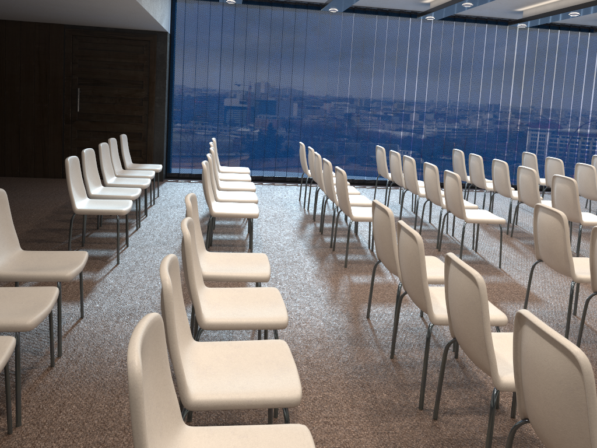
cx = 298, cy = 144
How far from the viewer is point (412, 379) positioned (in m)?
2.89

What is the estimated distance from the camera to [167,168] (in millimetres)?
8820

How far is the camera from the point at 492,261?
518 cm

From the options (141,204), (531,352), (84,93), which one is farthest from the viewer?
(84,93)

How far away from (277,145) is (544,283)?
518 cm

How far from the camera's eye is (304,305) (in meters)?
3.83

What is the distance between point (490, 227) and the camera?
6.65 metres

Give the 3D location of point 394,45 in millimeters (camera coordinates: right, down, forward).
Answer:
(1698, -1767, 9049)

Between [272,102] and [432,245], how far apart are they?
13.7 feet

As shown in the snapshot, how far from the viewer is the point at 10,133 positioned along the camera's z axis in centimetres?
809

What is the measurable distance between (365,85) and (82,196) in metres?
5.57

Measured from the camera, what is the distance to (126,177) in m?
6.21

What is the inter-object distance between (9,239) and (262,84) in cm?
596

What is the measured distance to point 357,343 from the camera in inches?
129

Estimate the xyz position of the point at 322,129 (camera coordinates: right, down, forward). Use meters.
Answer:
(0.43, -0.27, 9.05)

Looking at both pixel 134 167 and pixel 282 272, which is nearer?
pixel 282 272

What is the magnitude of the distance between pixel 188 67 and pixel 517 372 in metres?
7.57

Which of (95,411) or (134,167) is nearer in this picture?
(95,411)

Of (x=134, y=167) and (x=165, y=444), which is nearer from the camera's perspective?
(x=165, y=444)

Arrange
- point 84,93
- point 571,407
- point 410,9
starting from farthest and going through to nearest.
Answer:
point 410,9, point 84,93, point 571,407

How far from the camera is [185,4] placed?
27.9ft

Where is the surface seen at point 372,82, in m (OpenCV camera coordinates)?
(1.31, -1.10, 9.03)

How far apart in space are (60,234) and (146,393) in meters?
4.31
